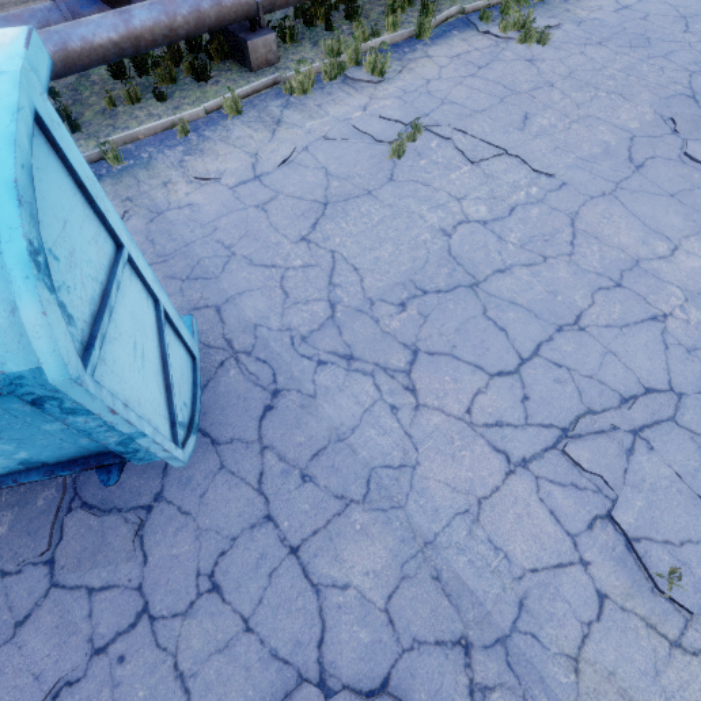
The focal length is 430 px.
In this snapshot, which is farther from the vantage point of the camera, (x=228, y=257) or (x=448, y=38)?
(x=448, y=38)

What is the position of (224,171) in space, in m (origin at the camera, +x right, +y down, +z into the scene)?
(-1.74, -2.48, 5.79)

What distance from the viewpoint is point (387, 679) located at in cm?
304

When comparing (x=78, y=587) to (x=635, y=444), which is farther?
(x=635, y=444)

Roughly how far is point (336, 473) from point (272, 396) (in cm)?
93

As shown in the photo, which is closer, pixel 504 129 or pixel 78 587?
pixel 78 587

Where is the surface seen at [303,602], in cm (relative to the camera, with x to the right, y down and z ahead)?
(-34, 178, 325)

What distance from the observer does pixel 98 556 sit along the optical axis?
3.36m

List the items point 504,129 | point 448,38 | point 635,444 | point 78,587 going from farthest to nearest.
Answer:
1. point 448,38
2. point 504,129
3. point 635,444
4. point 78,587

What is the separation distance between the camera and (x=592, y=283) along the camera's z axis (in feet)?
15.8

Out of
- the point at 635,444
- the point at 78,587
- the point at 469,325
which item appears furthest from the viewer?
the point at 469,325

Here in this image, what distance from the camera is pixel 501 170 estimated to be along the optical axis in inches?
230

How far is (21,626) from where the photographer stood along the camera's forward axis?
3146mm

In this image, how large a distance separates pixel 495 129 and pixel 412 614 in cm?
623

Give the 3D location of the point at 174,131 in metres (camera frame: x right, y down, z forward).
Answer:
(-2.70, -3.38, 6.34)

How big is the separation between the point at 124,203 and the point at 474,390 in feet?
16.1

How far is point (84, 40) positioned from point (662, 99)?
870 cm

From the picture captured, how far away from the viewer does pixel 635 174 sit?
5.80 meters

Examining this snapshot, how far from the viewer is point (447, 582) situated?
333 cm

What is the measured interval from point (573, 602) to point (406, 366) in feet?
7.10

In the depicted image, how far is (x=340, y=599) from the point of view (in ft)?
10.7

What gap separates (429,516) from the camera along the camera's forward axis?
3554mm

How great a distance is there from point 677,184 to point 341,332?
4985 millimetres
